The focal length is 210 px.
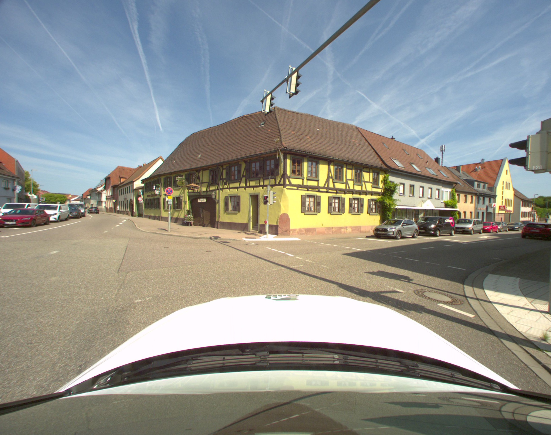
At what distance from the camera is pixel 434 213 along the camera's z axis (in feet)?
87.9

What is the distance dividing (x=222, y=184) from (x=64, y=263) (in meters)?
14.4

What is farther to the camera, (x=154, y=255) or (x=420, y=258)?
(x=420, y=258)

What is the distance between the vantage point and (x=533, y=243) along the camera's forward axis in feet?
52.1

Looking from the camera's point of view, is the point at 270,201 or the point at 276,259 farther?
the point at 270,201

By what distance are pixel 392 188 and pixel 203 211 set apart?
67.7 ft

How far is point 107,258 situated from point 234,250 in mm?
4207

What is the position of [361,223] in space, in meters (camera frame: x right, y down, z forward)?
(7.82, 0.67, 19.60)

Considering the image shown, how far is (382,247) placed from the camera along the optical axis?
1086 cm

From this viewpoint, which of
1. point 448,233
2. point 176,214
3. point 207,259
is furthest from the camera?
point 176,214

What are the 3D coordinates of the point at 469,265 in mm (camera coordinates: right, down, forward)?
(6446, 1644, 7009)

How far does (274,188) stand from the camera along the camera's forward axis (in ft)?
52.7

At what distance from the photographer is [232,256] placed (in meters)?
7.51

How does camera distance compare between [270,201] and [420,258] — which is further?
[270,201]

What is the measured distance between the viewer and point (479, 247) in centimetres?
1222

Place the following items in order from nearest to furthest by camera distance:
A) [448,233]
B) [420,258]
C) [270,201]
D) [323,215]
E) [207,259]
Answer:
[207,259], [420,258], [270,201], [323,215], [448,233]

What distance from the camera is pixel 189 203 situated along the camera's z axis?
22.9 meters

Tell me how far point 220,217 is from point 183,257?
14.9m

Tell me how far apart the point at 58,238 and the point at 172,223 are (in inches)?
505

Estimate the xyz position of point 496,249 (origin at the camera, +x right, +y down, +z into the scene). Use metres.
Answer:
(12.19, 1.83, 11.58)

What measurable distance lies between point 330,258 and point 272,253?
2267 millimetres

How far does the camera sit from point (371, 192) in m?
19.9

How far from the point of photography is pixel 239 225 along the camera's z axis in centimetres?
1828
